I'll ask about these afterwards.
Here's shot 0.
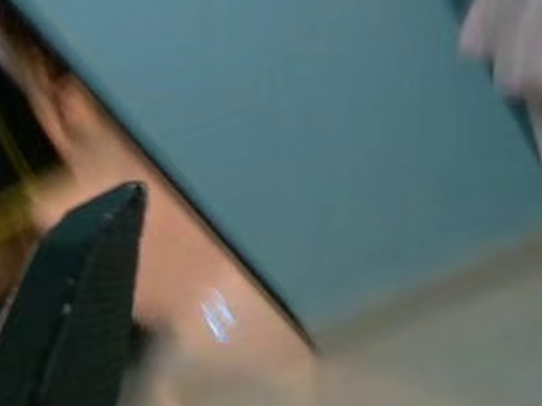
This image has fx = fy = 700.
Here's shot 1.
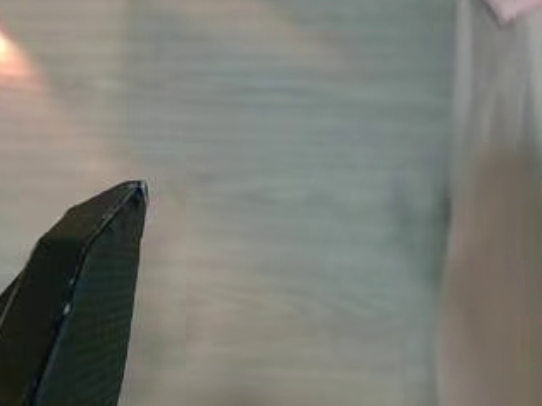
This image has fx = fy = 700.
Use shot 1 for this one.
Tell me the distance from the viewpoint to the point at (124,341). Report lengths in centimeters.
The depth is 9.5 centimetres.
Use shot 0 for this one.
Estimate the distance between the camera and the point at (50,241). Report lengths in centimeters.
The point at (50,241) sits about 8.9 centimetres away.
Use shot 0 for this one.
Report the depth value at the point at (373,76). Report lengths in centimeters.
83.1 centimetres from the camera.
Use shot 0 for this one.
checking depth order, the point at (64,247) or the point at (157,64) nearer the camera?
The closer one is the point at (64,247).
